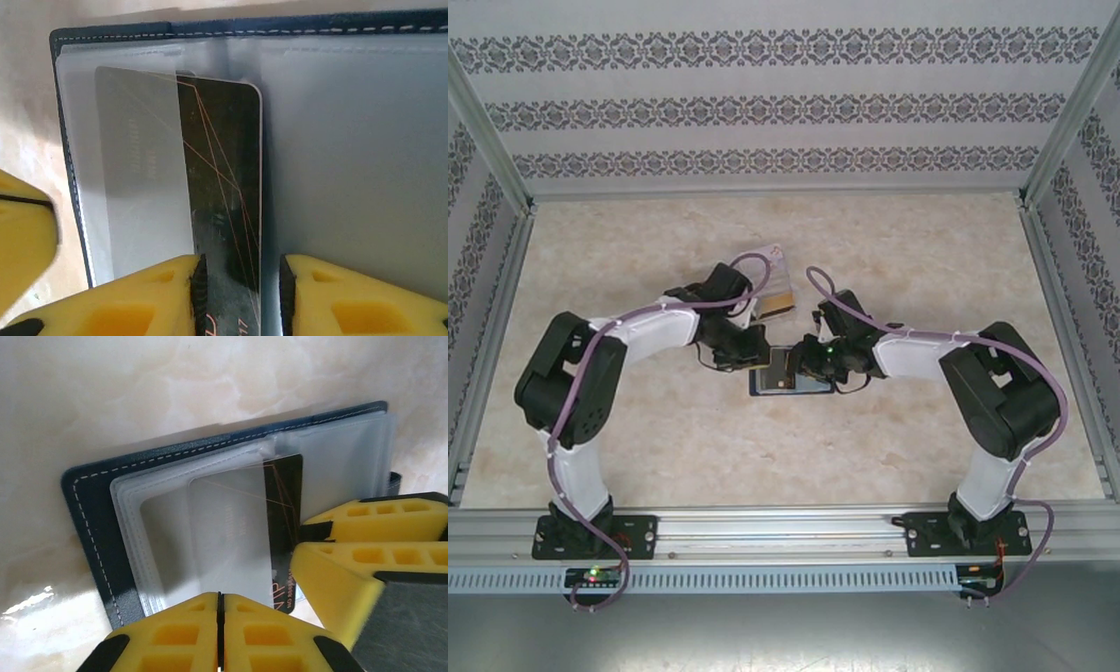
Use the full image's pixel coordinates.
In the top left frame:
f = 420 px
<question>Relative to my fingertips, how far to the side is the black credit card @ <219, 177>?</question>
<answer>Approximately 0.6 cm to the left.</answer>
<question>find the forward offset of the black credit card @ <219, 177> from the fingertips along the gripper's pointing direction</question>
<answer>1.5 cm ahead.</answer>
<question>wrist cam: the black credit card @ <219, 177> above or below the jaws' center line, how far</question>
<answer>Moving 1.6 cm up aligns it.</answer>
